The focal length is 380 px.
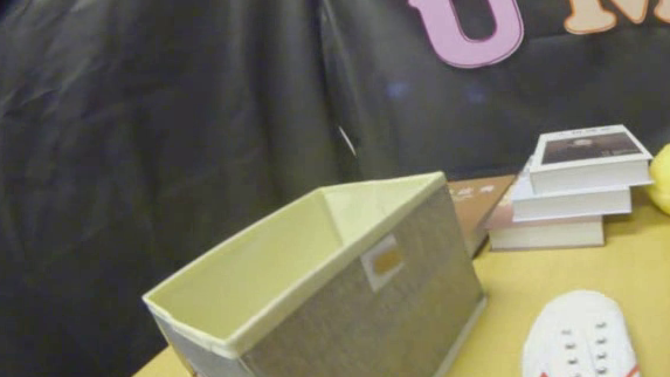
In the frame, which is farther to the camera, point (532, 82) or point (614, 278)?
point (532, 82)

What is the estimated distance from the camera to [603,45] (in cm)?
70.2

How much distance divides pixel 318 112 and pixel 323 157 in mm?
161

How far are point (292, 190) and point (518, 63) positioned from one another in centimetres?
75.6

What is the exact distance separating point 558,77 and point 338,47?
69.3cm

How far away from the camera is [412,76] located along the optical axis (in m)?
1.11

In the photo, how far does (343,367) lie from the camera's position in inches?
9.77

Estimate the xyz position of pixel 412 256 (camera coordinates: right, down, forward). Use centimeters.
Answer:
(6.6, 6.8, 32.2)

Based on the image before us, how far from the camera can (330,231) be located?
514 mm

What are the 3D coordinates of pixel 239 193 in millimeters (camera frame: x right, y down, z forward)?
(-271, 8, 1054)

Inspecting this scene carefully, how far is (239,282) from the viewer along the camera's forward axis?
0.41 meters

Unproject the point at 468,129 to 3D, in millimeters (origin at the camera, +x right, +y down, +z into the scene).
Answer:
(368, -200, 1044)

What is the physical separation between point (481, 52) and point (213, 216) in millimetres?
858

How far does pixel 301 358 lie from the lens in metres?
0.23

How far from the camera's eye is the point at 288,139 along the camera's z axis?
1168 millimetres

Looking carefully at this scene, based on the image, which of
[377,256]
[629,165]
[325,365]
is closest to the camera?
[325,365]

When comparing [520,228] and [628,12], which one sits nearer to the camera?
[520,228]

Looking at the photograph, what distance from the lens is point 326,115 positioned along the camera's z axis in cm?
123.2

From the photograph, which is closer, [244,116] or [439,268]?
[439,268]

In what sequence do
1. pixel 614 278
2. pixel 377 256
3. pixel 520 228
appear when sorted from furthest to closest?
1. pixel 520 228
2. pixel 614 278
3. pixel 377 256

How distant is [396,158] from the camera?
124.7 centimetres

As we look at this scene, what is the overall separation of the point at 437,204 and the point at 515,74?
0.74m

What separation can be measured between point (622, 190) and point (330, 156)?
0.92 m
